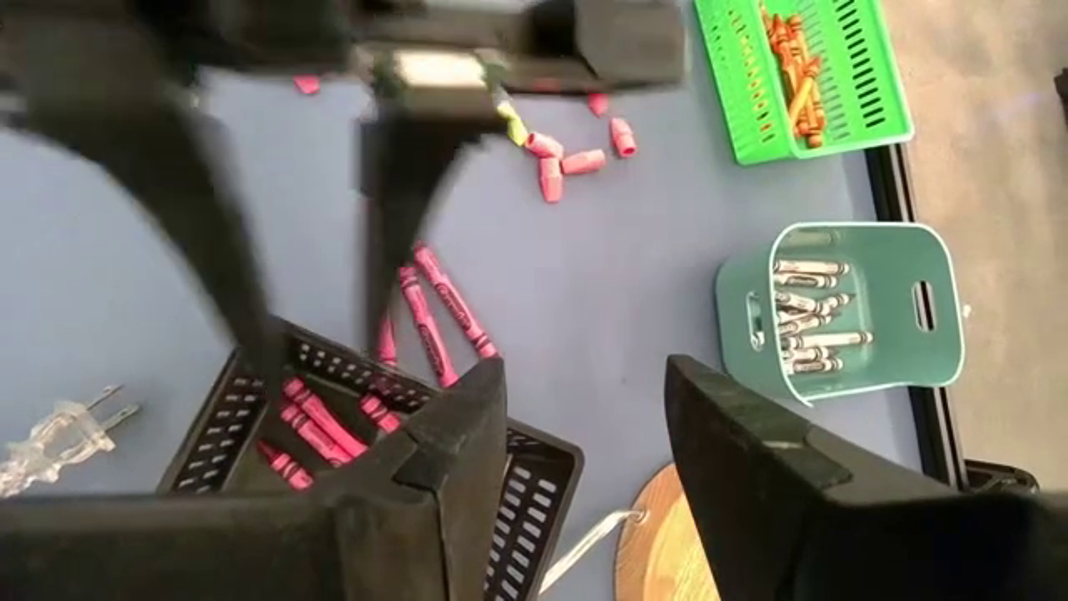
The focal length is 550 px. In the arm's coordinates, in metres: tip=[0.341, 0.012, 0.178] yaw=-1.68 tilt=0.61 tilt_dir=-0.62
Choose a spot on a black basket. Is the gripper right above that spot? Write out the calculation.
Black basket: pixel (217, 464)
Spot straight below the gripper: (438, 389)
Error right in the picture ≈ -0.095 m
Error up in the picture ≈ -0.032 m
Picture right, in the arm's axes = (cos(yaw), sin(yaw)) = (cos(-1.68), sin(-1.68)) = (-0.109, -0.994)
Picture up, in the arm's axes = (-sin(yaw), cos(yaw)) = (0.994, -0.109)
Move = error right × picture right + error up × picture up = -0.095 × (-0.109, -0.994) + (-0.032) × (0.994, -0.109) = (-0.021, 0.098) m
Goal = tip + move = (0.341, 0.012) + (-0.021, 0.098) = (0.320, 0.110) m
Distance to move = √((-0.021)² + 0.098²) = 0.100 m
Lined up (within 0.02 m)? 0.100 ≥ 0.02, so no
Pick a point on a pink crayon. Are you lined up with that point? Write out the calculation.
Pink crayon: pixel (428, 264)
Spot straight below the gripper: (438, 389)
Error right in the picture ≈ -0.008 m
Error up in the picture ≈ 0.064 m
Picture right, in the arm's axes = (cos(yaw), sin(yaw)) = (cos(-1.68), sin(-1.68)) = (-0.109, -0.994)
Picture up, in the arm's axes = (-sin(yaw), cos(yaw)) = (0.994, -0.109)
Move = error right × picture right + error up × picture up = -0.008 × (-0.109, -0.994) + 0.064 × (0.994, -0.109) = (0.064, 0.001) m
Goal = tip + move = (0.341, 0.012) + (0.064, 0.001) = (0.405, 0.013) m
Distance to move = √(0.064² + 0.001²) = 0.064 m
Lined up (within 0.02 m)? 0.064 ≥ 0.02, so no
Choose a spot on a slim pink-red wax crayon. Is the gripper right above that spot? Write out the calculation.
Slim pink-red wax crayon: pixel (287, 468)
Spot straight below the gripper: (438, 389)
Error right in the picture ≈ -0.069 m
Error up in the picture ≈ -0.037 m
Picture right, in the arm's axes = (cos(yaw), sin(yaw)) = (cos(-1.68), sin(-1.68)) = (-0.109, -0.994)
Picture up, in the arm's axes = (-sin(yaw), cos(yaw)) = (0.994, -0.109)
Move = error right × picture right + error up × picture up = -0.069 × (-0.109, -0.994) + (-0.037) × (0.994, -0.109) = (-0.029, 0.073) m
Goal = tip + move = (0.341, 0.012) + (-0.029, 0.073) = (0.312, 0.085) m
Distance to move = √((-0.029)² + 0.073²) = 0.079 m
Lined up (within 0.02 m)? 0.079 ≥ 0.02, so no
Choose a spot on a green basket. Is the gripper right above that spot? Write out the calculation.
Green basket: pixel (870, 122)
Spot straight below the gripper: (438, 389)
Error right in the picture ≈ 0.290 m
Error up in the picture ≈ 0.182 m
Picture right, in the arm's axes = (cos(yaw), sin(yaw)) = (cos(-1.68), sin(-1.68)) = (-0.109, -0.994)
Picture up, in the arm's axes = (-sin(yaw), cos(yaw)) = (0.994, -0.109)
Move = error right × picture right + error up × picture up = 0.290 × (-0.109, -0.994) + 0.182 × (0.994, -0.109) = (0.149, -0.308) m
Goal = tip + move = (0.341, 0.012) + (0.149, -0.308) = (0.490, -0.296) m
Distance to move = √(0.149² + (-0.308)²) = 0.342 m
Lined up (within 0.02 m)? 0.342 ≥ 0.02, so no
